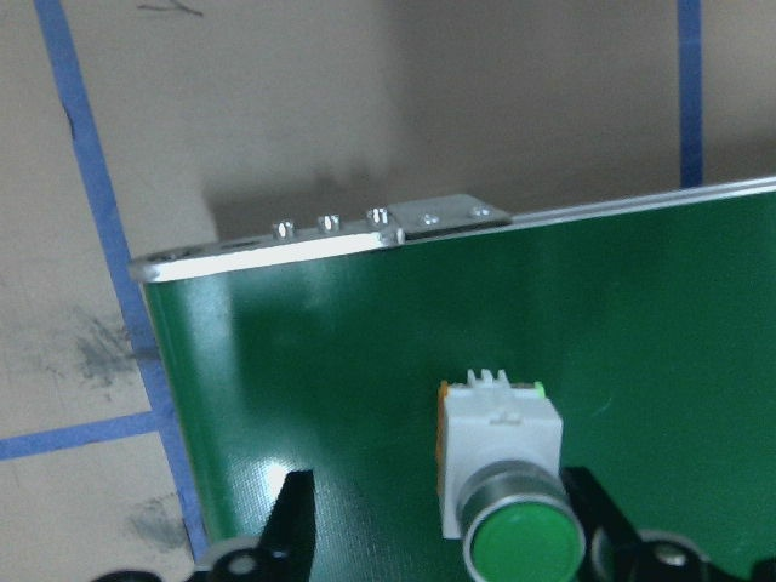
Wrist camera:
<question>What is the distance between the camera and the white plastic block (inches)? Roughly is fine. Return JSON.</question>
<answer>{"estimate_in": 6}</answer>
